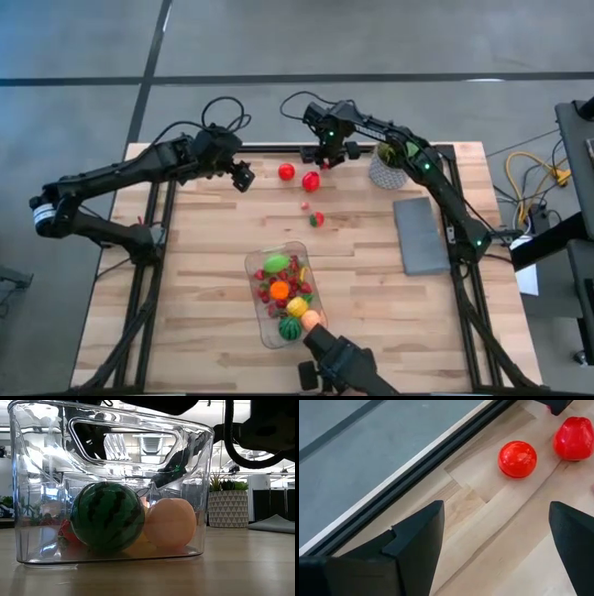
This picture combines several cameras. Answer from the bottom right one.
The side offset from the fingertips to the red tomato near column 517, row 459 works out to five centimetres to the right.
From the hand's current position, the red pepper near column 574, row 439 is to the right.
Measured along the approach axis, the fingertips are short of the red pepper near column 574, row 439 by twenty-one centimetres.
